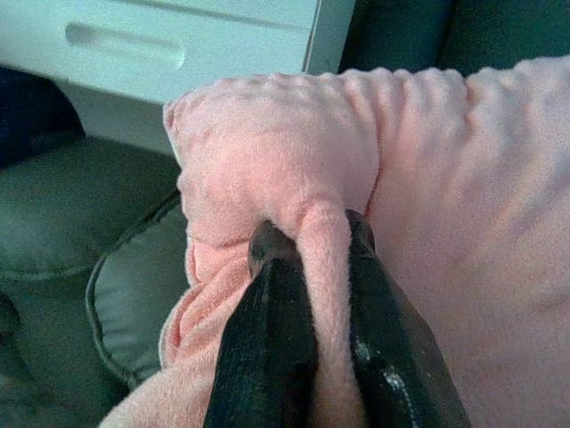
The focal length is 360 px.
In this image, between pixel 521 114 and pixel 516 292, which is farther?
pixel 521 114

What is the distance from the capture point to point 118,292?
30.2cm

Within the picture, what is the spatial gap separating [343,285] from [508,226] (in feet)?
0.235

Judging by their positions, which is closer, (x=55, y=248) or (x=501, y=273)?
(x=501, y=273)

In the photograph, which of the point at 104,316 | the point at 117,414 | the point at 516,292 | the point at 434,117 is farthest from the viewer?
the point at 104,316

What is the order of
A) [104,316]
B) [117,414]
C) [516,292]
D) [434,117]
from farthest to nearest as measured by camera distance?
[104,316] → [434,117] → [516,292] → [117,414]

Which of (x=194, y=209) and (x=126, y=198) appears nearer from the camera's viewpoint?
(x=194, y=209)

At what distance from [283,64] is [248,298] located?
262mm

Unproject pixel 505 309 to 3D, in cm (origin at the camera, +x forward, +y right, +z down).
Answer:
(9.6, 5.8, 2.5)

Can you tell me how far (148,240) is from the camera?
0.339 m

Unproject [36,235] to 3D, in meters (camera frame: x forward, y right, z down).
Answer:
(0.322, -0.226, 0.020)

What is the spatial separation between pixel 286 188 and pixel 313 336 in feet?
0.113

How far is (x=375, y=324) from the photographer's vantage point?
0.060 m

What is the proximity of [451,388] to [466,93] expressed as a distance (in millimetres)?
123

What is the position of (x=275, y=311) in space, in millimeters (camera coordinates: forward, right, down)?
(62, -2, 17)

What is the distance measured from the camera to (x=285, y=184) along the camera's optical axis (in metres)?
0.083

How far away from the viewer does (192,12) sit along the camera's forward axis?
297mm

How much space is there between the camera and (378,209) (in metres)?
0.119

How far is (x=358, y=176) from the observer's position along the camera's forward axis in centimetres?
11.6

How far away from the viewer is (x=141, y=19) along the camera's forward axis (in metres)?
0.311

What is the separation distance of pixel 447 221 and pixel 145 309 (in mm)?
255

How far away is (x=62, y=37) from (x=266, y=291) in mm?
387

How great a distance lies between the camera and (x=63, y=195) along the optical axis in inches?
14.00
